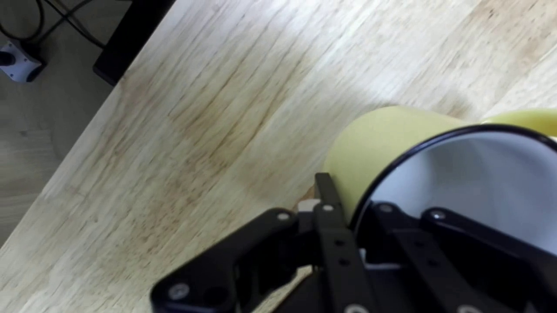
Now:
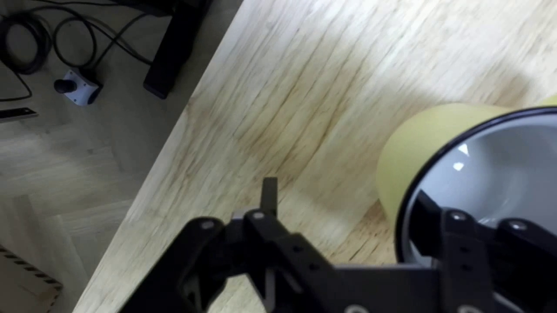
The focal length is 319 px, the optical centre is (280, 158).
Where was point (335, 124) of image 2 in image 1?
[272, 114]
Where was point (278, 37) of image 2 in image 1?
[224, 20]
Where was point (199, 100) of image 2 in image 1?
[136, 74]
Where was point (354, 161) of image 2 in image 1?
[288, 152]
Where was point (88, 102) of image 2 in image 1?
[28, 80]
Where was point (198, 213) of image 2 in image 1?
[124, 193]
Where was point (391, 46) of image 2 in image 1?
[330, 44]
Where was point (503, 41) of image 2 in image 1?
[428, 53]
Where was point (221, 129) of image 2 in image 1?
[157, 107]
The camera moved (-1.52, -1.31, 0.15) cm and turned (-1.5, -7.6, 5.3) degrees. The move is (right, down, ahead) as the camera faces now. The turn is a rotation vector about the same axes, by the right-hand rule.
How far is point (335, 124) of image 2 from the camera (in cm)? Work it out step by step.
Match in image 1: (272, 114)
Lens distortion: small
Corrected for the turn = (272, 114) rotated by (1.5, 7.6, -5.3) degrees = (310, 104)
Disparity in x = 310 - 335 = -25 px
Pixels from centre = 310 - 280 = 30 px
Depth = (focal length · move right - pixels from centre · move ahead) / disparity = (319 · (-1.52) - 30 · 0.15) / (-25) = (-484.88 - 4.5) / (-25) = -489.38 / (-25) = 19.6 cm
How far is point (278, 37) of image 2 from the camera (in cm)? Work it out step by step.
Match in image 1: (224, 20)
Lens distortion: small
Corrected for the turn = (224, 20) rotated by (1.5, 7.6, -5.3) degrees = (254, 16)
Disparity in x = 254 - 278 = -24 px
Pixels from centre = 254 - 280 = -26 px
Depth = (focal length · move right - pixels from centre · move ahead) / disparity = (319 · (-1.52) - (-26) · 0.15) / (-24) = (-484.88 - (-3.9)) / (-24) = -480.98 / (-24) = 20.0 cm
